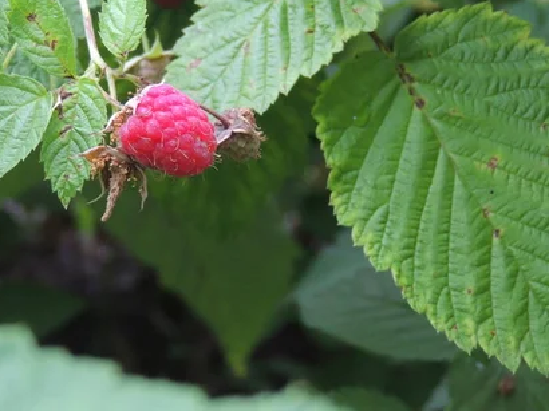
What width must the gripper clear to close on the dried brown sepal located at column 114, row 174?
0.7 cm
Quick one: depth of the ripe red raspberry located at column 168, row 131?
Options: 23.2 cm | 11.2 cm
23.2 cm
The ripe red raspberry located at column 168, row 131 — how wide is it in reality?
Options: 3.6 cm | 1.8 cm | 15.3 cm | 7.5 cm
1.8 cm
